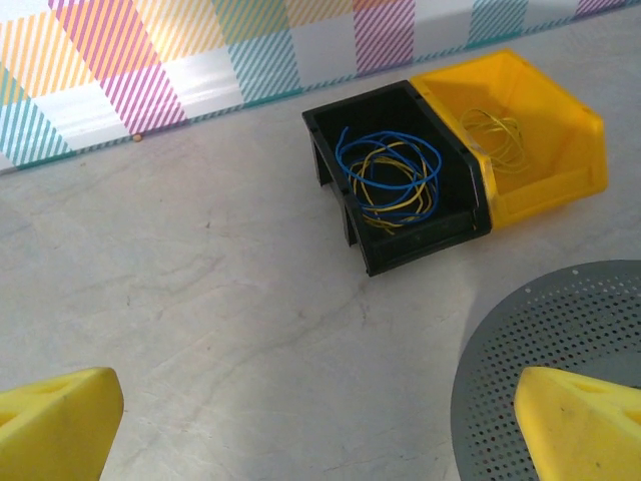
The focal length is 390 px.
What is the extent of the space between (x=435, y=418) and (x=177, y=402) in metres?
0.211

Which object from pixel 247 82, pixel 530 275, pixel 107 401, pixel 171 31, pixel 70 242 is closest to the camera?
pixel 107 401

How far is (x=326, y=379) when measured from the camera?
1.074 ft

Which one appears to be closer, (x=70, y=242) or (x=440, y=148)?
(x=440, y=148)

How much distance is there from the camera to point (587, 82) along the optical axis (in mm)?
496

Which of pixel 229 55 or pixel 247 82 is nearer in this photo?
pixel 229 55

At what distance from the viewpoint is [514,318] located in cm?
27.6

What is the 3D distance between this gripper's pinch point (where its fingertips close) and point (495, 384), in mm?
209

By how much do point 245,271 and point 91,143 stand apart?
35.8 cm

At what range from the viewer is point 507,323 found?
0.275 meters

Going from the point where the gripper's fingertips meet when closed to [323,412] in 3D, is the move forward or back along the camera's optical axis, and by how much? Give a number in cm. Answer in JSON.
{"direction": "forward", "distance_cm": 22.0}

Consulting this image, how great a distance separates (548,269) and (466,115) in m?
0.200

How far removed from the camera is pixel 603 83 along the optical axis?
491mm

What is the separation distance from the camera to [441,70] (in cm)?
41.7

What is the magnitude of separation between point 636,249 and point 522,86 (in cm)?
19.6

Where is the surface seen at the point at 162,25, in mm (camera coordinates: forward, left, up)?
(481, 188, 267)

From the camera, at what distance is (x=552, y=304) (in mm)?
277

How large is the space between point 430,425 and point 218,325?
0.662 feet

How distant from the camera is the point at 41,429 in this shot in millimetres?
68

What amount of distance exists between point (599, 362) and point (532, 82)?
286 millimetres

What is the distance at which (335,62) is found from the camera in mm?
571

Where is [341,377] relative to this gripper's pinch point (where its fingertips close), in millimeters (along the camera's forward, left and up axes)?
(234, -21, -77)

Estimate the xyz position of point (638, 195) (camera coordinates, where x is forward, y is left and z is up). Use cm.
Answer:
(38.9, -32.3, 4.6)

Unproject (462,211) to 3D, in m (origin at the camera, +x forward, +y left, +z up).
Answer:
(0.350, -0.132, 0.027)

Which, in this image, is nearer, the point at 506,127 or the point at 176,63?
the point at 506,127

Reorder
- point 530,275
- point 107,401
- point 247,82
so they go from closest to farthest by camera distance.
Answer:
1. point 107,401
2. point 530,275
3. point 247,82

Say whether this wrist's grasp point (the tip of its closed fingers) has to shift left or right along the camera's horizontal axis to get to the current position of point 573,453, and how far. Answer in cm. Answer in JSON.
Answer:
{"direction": "right", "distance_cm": 4.9}
